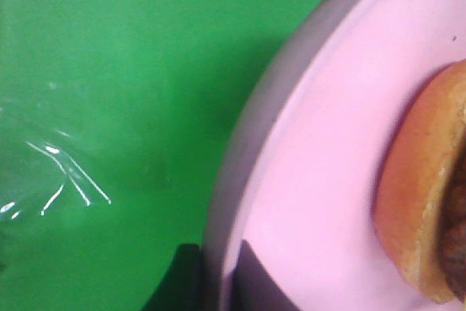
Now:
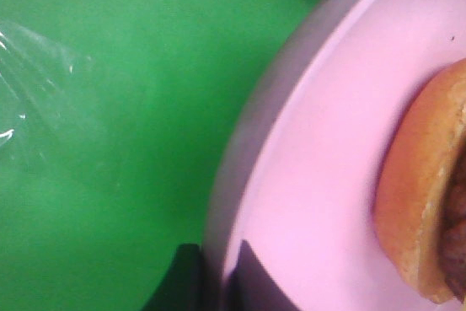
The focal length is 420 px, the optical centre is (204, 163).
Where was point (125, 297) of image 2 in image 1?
hidden
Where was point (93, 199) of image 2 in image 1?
[170, 218]
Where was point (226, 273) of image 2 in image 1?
moved
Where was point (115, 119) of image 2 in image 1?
[163, 149]
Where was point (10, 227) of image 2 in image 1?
[116, 265]
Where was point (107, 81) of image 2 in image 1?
[146, 121]
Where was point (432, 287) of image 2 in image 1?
moved
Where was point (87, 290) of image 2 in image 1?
hidden
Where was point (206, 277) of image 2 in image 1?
on the gripper
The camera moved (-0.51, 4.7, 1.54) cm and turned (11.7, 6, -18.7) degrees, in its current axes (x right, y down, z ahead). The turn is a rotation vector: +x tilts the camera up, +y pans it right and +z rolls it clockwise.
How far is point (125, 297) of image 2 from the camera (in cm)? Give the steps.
Match in image 1: hidden, so can't triangulate
Depth ≈ 22.5 cm
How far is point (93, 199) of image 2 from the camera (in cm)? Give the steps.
Match in image 1: (170, 218)
Lens distortion: small
Corrected for the turn = (170, 218) rotated by (-11.7, -6, 18.7) degrees = (92, 287)
Parallax in y = 287 - 199 = 88 px
Pixels from centre = 287 - 163 = 124 px
Depth = (focal length × move down - pixels from centre × move ahead) / parallax = (420 × 4.7 - 124 × 1.54) / 88 = (1974 - 190.96) / 88 = 1783.04 / 88 = 20.3 cm
